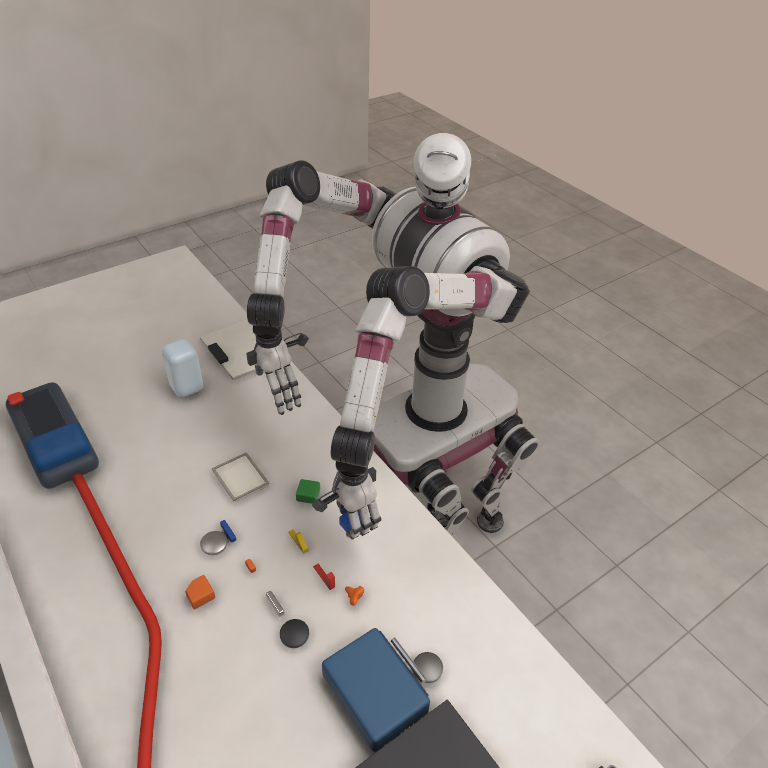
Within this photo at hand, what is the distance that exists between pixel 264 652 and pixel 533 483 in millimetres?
1558

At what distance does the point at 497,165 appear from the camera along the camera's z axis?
15.542 ft

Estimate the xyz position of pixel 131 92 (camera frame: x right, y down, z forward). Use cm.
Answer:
(-126.3, -145.8, 348.1)

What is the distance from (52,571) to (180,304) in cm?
97.6

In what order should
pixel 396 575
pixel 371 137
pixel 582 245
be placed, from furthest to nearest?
1. pixel 371 137
2. pixel 582 245
3. pixel 396 575

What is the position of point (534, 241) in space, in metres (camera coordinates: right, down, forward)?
(0.870, -0.824, 4.026)

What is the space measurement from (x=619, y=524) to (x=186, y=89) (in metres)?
2.995

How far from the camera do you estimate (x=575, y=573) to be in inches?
95.18

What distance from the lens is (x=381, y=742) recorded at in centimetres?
123.9

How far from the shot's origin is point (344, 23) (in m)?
3.944

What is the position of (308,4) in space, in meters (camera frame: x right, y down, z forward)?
(-0.407, -2.048, 3.757)

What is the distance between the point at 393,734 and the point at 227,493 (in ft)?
2.250

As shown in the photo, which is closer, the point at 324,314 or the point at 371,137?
the point at 324,314

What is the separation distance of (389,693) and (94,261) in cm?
316.1

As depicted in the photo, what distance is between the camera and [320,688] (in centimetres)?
134.1

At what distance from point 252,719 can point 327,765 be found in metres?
0.164

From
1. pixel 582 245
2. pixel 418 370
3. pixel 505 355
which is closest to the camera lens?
pixel 418 370

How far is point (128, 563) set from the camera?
1.529 m

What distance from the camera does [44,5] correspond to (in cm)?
305.7

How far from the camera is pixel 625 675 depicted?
2.157 metres

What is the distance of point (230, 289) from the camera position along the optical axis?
3588 mm

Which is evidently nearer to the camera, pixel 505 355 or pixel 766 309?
pixel 505 355

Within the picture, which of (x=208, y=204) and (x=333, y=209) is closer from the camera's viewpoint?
(x=333, y=209)
